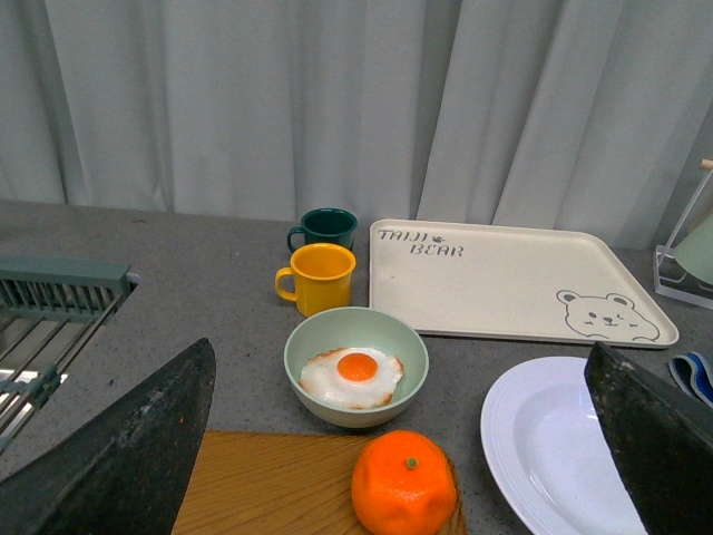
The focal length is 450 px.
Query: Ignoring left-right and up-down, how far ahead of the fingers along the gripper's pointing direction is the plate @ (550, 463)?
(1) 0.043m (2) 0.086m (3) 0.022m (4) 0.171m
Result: (4) 0.171m
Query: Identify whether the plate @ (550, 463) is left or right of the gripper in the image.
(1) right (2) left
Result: (1) right
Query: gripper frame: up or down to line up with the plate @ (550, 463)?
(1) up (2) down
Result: (2) down
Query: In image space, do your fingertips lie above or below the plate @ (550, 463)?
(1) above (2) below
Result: (1) above
